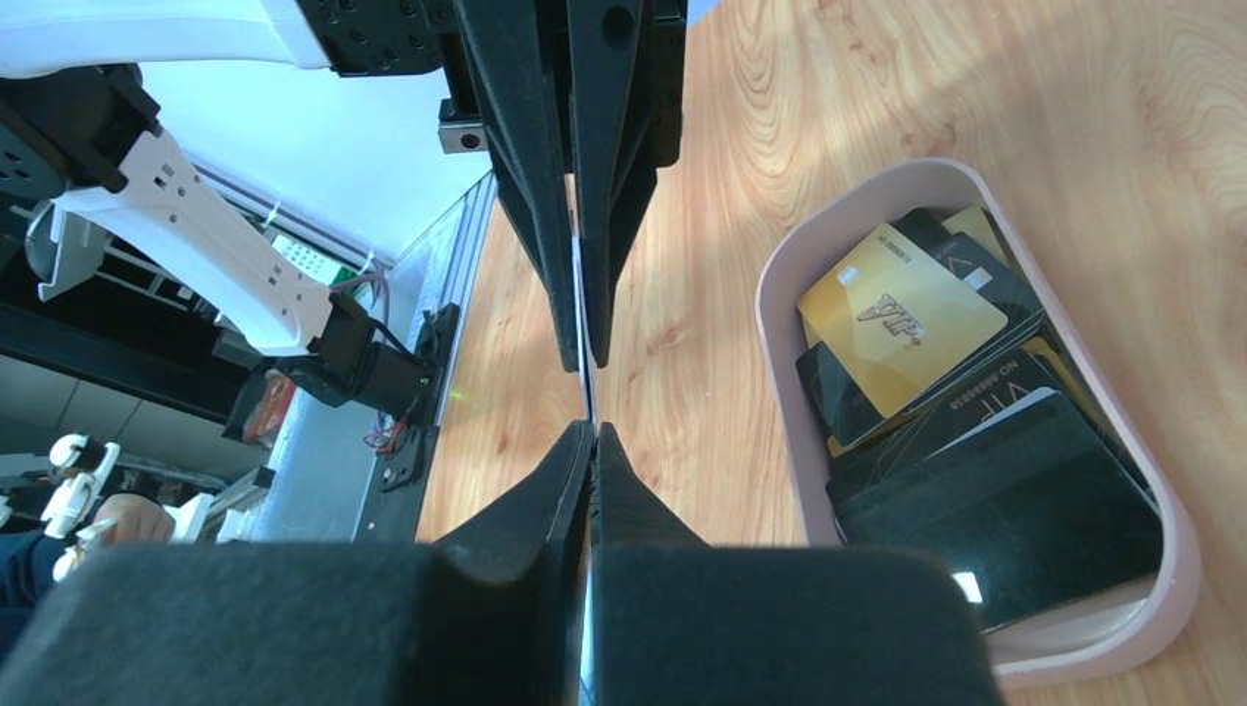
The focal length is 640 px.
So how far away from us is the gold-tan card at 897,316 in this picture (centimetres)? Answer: 25.2 cm
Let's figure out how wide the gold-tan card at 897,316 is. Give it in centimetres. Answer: 5.3 cm
